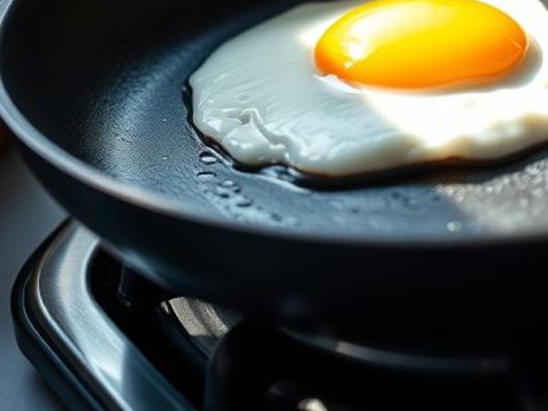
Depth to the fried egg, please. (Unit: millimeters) about 495 millimetres
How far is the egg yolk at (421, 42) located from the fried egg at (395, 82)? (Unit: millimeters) about 14 millimetres
